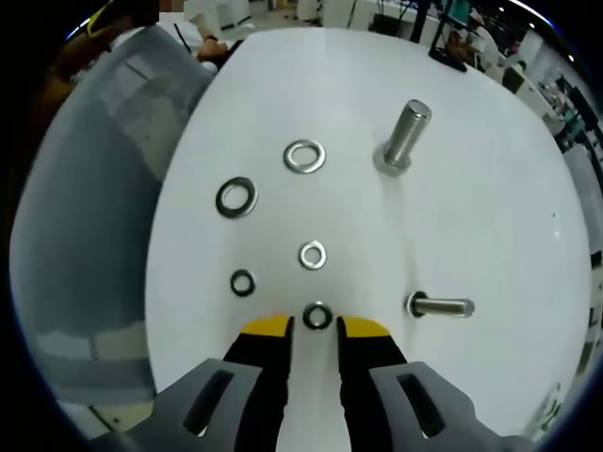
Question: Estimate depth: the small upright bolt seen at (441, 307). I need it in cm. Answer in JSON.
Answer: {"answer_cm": 8.5}

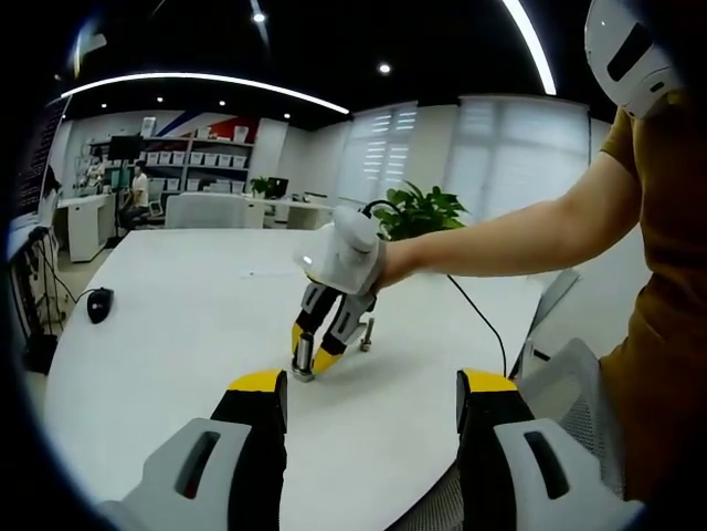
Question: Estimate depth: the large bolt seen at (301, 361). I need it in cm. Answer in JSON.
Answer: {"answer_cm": 27.7}

